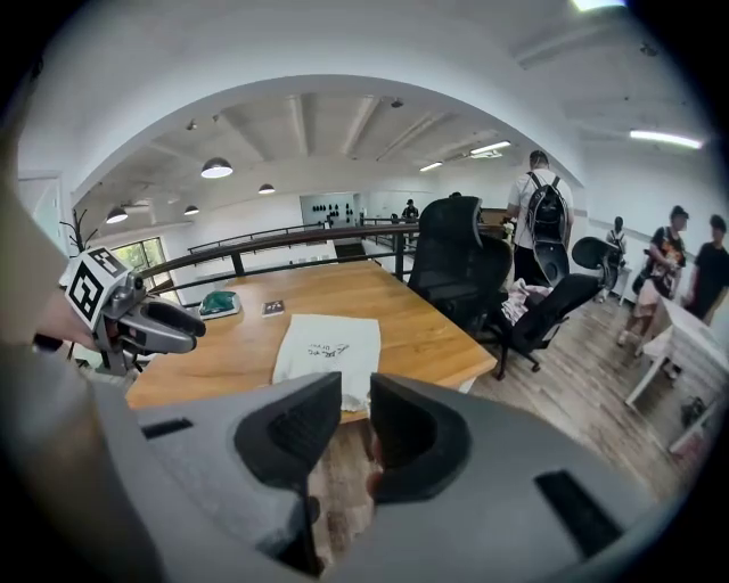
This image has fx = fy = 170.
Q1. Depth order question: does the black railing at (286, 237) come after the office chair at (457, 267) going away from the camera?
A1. Yes.

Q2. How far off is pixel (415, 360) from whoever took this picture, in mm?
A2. 369 millimetres.

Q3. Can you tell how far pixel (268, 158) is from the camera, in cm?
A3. 450.0 centimetres.

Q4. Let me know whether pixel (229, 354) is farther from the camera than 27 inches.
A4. No.

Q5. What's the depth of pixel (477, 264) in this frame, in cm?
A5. 47.3 centimetres.

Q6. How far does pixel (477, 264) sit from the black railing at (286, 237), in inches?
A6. 44.2 inches.

